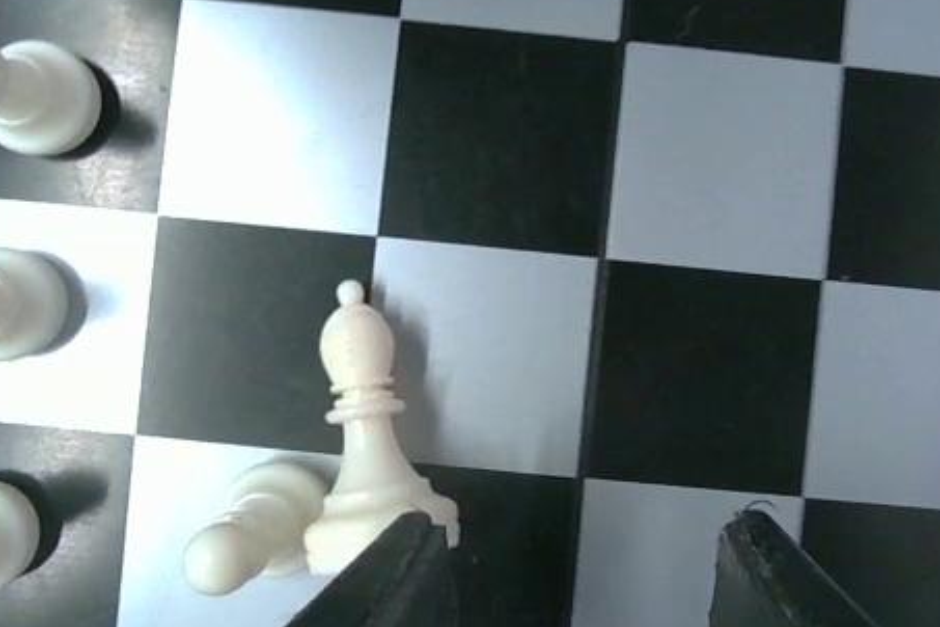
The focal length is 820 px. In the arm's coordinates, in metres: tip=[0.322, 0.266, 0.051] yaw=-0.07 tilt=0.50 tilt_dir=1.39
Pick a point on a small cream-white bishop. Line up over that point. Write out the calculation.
Small cream-white bishop: pixel (355, 432)
Spot straight below the gripper: (574, 509)
Gap right in the picture ~ -0.029 m
Gap up in the picture ~ 0.012 m
Picture right, in the arm's axes = (cos(yaw), sin(yaw)) = (cos(-0.07), sin(-0.07)) = (0.998, -0.070)
Picture up, in the arm's axes = (-sin(yaw), cos(yaw)) = (0.070, 0.998)
Move = gap right * picture right + gap up * picture up = -0.029 * (0.998, -0.070) + 0.012 * (0.070, 0.998) = (-0.028, 0.014) m
New position = tip + move = (0.322, 0.266) + (-0.028, 0.014) = (0.294, 0.280) m
Length of the move = sqrt((-0.028)**2 + 0.014**2) = 0.031 m
Already lined up (within 0.02 m)? 0.031 >= 0.02, so no
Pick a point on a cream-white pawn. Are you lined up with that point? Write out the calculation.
Cream-white pawn: pixel (241, 540)
Spot straight below the gripper: (574, 509)
Gap right in the picture ~ -0.039 m
Gap up in the picture ~ 0.001 m
Picture right, in the arm's axes = (cos(yaw), sin(yaw)) = (cos(-0.07), sin(-0.07)) = (0.998, -0.070)
Picture up, in the arm's axes = (-sin(yaw), cos(yaw)) = (0.070, 0.998)
Move = gap right * picture right + gap up * picture up = -0.039 * (0.998, -0.070) + 0.001 * (0.070, 0.998) = (-0.039, 0.004) m
New position = tip + move = (0.322, 0.266) + (-0.039, 0.004) = (0.283, 0.270) m
Length of the move = sqrt((-0.039)**2 + 0.004**2) = 0.039 m
Lined up (within 0.02 m)? 0.039 >= 0.02, so no
